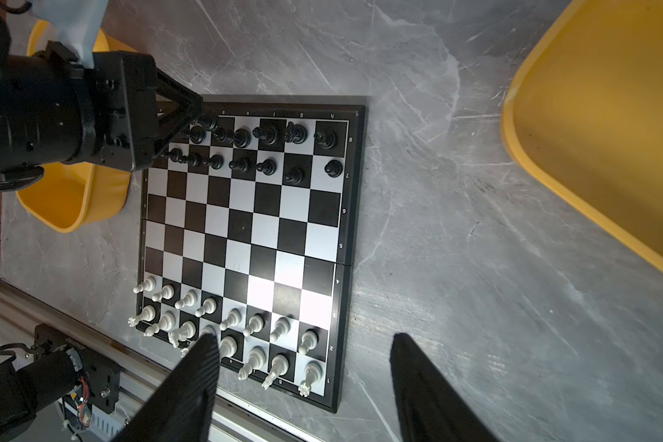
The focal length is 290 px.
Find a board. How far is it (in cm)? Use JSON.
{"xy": [245, 237], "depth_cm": 32.2}
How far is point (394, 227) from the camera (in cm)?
27.8
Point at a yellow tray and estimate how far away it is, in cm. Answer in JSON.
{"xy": [615, 118], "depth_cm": 21.4}
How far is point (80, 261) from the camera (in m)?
0.461
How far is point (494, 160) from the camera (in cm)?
24.6
